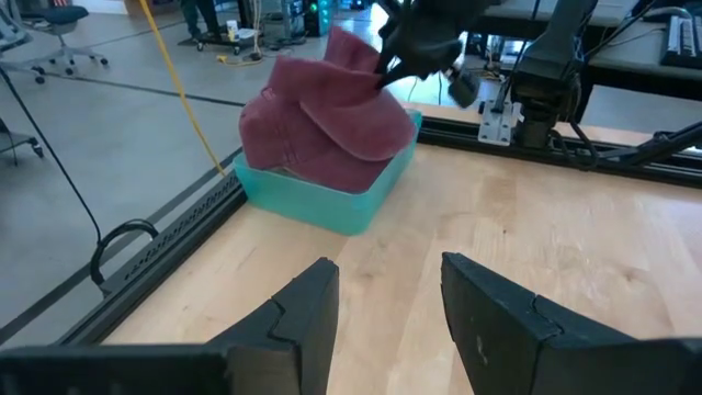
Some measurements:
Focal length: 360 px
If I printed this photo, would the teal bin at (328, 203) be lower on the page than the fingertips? no
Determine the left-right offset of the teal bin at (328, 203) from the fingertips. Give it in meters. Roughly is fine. left by 0.04m
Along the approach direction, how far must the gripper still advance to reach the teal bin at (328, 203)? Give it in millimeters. roughly 289mm
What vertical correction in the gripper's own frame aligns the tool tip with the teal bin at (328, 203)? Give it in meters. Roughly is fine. down by 0.09m
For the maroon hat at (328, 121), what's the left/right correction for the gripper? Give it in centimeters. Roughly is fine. left by 4cm
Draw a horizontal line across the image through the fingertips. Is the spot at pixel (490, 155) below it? no
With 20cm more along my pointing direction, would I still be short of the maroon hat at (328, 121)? yes
